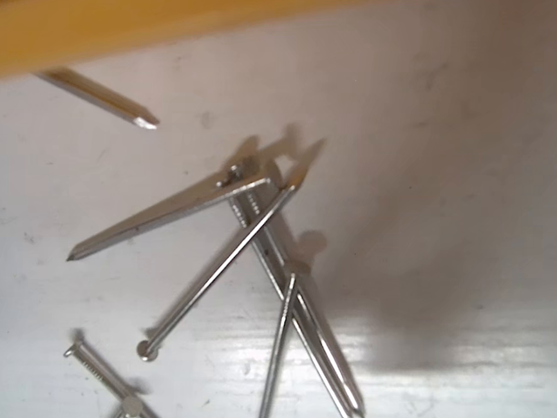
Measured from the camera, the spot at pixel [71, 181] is 123 millimetres away.
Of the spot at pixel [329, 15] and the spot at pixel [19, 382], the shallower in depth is the spot at pixel [329, 15].
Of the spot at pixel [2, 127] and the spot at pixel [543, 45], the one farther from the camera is the spot at pixel [2, 127].
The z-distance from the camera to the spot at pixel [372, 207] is 103 millimetres.
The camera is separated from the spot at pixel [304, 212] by 107 millimetres.
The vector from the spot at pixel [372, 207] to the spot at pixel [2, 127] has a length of 104 millimetres.
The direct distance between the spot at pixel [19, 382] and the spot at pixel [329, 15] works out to 150 millimetres.
